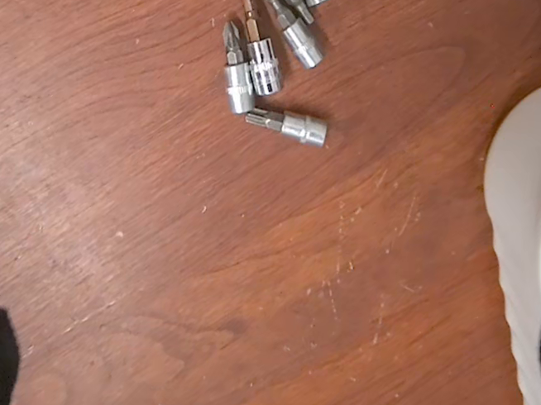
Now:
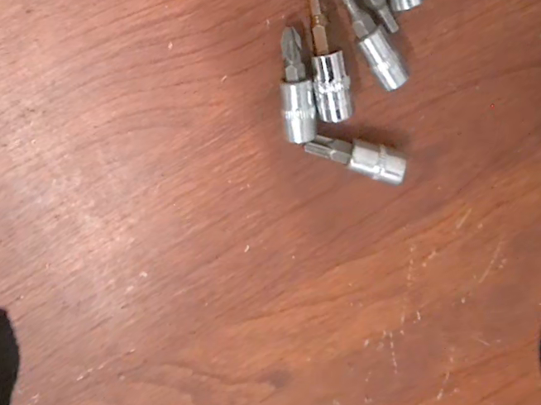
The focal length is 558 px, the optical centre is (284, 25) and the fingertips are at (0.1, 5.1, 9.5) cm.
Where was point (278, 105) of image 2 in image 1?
[223, 84]
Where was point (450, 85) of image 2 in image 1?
[360, 66]
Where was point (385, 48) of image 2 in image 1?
[303, 35]
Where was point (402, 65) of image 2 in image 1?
[319, 48]
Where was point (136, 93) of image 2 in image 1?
[111, 80]
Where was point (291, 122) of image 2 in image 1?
[233, 97]
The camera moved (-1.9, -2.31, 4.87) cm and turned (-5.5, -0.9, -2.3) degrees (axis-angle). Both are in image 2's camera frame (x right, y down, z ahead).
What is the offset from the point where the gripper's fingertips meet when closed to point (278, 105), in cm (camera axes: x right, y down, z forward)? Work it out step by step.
Same point in image 1: (223, 84)
Lens distortion: small
Corrected for the turn = (223, 84) rotated by (5.5, 0.9, 2.3) degrees = (231, 28)
Shift in y = 28 - 105 = -77 px
Pixels from centre = 28 - 25 = 3 px
Depth = (focal length · move down - pixels from centre · move ahead) / shift = (558 · (-2.31) - 3 · 4.87) / (-77) = (-1288.98 - 14.61) / (-77) = -1303.59 / (-77) = 16.9 cm
Right of the camera ≈ -0.2 cm
Down from the camera ≈ 2.2 cm
Offset = (right, down, depth) - fingertips = (-0.2, 2.2, 16.9) - (0.1, 5.1, 9.5) = (-0.3, -2.9, 7.4) cm
If I closed now, would that point be between the fingertips? no
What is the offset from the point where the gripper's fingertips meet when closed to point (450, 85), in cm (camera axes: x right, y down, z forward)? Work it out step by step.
Same point in image 1: (360, 66)
Lens distortion: small
Corrected for the turn = (360, 66) rotated by (5.5, 0.9, 2.3) degrees = (368, 16)
Shift in x = 368 - 450 = -82 px
Pixels from centre = 368 - 284 = 84 px
Depth = (focal length · move right - pixels from centre · move ahead) / shift = (558 · (-1.9) - 84 · 4.87) / (-82) = (-1060.2 - 409.08) / (-82) = -1469.28 / (-82) = 17.9 cm
Right of the camera = (x - centre x) · depth / focal length = (450 - 284) · 17.9 / 558 = 5.3 cm
Down from the camera = (y - centre y) · depth / focal length = (85 - 25) · 17.9 / 558 = 1.9 cm
Offset = (right, down, depth) - fingertips = (5.3, 1.9, 17.9) - (0.1, 5.1, 9.5) = (5.2, -3.2, 8.4) cm
If I closed now, would that point be between the fingertips? no
